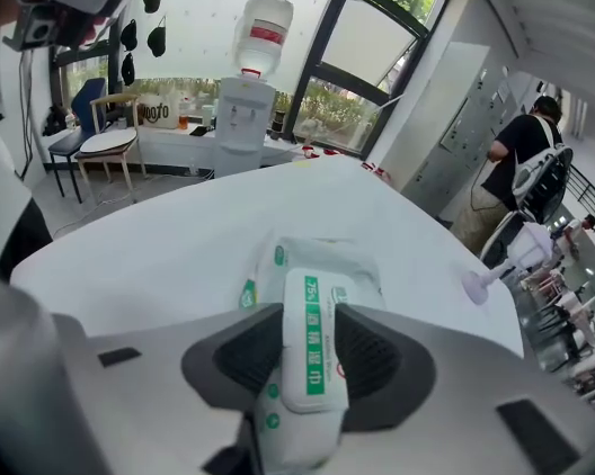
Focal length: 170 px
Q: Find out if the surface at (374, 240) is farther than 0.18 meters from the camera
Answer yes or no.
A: yes
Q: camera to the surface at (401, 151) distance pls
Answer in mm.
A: 1244
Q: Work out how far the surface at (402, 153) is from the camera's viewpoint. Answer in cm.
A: 123.7
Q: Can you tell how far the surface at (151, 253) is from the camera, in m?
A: 0.137
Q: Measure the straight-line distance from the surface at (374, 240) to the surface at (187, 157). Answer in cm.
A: 147.6
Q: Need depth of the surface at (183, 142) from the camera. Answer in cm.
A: 103.7
